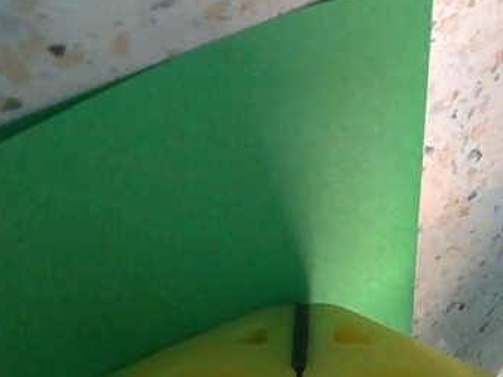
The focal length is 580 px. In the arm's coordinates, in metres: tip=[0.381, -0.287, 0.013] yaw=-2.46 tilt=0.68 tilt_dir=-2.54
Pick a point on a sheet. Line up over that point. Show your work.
Sheet: pixel (188, 198)
Where the gripper would land: (293, 329)
Error right in the picture ≈ -0.016 m
Error up in the picture ≈ 0.035 m
Picture right, in the arm's axes = (cos(yaw), sin(yaw)) = (cos(-2.46), sin(-2.46)) = (-0.777, -0.630)
Picture up, in the arm's axes = (-sin(yaw), cos(yaw)) = (0.630, -0.777)
Move = error right × picture right + error up × picture up = -0.016 × (-0.777, -0.630) + 0.035 × (0.630, -0.777) = (0.034, -0.017) m
Goal = tip + move = (0.381, -0.287) + (0.034, -0.017) = (0.415, -0.304) m
Length of the move = √(0.034² + (-0.017)²) = 0.038 m
Lined up already (within 0.02 m)? 0.038 ≥ 0.02, so no
